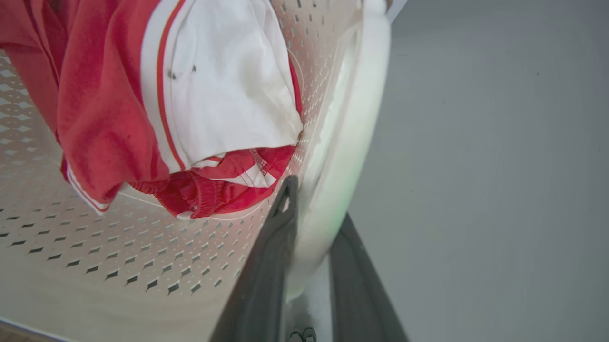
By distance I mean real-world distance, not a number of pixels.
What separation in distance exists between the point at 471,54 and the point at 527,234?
0.295 metres

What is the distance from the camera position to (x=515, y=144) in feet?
1.150

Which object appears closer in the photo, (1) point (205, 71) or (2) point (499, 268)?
(1) point (205, 71)

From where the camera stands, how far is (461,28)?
0.371 m

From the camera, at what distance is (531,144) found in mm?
352

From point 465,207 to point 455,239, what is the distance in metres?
0.048

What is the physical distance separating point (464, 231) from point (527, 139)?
181mm

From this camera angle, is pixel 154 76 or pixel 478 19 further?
pixel 478 19

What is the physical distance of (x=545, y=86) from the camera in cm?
36.3

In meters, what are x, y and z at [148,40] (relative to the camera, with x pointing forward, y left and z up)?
(0.151, 0.102, 0.086)

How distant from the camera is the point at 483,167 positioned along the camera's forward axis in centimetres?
34.6

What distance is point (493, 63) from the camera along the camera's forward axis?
0.362m

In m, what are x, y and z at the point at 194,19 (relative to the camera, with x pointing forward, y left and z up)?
(0.155, 0.073, 0.101)

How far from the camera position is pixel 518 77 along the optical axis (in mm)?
361

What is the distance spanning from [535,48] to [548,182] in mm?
224

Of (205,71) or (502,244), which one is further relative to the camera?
(502,244)

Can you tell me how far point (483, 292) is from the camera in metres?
0.334

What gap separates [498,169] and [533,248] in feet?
0.438

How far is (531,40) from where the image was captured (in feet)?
1.208

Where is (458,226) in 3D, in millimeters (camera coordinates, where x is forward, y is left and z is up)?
(339, -229, -85)

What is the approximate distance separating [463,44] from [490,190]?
236 millimetres
